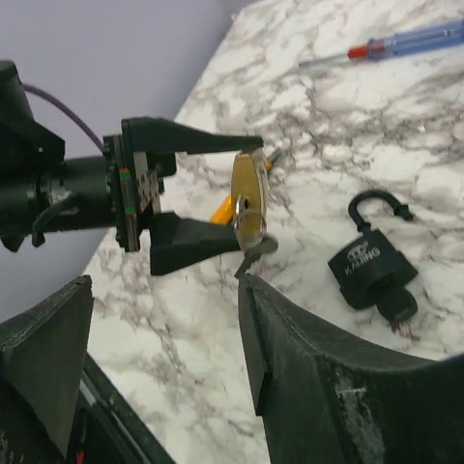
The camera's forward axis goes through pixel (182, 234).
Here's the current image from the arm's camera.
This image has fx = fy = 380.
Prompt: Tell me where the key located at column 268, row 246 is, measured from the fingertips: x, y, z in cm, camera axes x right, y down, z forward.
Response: (5.7, -1.3, 7.5)

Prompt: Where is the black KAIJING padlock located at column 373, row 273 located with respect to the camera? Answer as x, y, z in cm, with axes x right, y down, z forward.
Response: (15.1, 3.0, 29.7)

